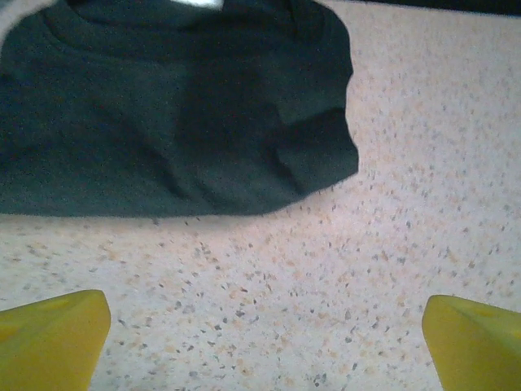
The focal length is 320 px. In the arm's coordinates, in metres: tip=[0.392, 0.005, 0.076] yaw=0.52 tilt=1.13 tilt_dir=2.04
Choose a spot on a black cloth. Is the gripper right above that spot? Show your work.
Black cloth: at (161, 109)
Spot straight below the gripper: (251, 355)
Gap right in the picture ≈ -0.053 m
Gap up in the picture ≈ 0.107 m
Picture right, in the arm's axes = (cos(yaw), sin(yaw)) = (cos(0.52), sin(0.52)) = (0.868, 0.497)
Picture up, in the arm's axes = (-sin(yaw), cos(yaw)) = (-0.497, 0.868)
Move = gap right * picture right + gap up * picture up = -0.053 * (0.868, 0.497) + 0.107 * (-0.497, 0.868) = (-0.099, 0.067) m
Target = tip + move = (0.392, 0.005) + (-0.099, 0.067) = (0.293, 0.072) m
Distance to move = sqrt((-0.099)^2 + 0.067^2) = 0.120 m
Lined up (within 0.02 m)? 0.120 >= 0.02, so no
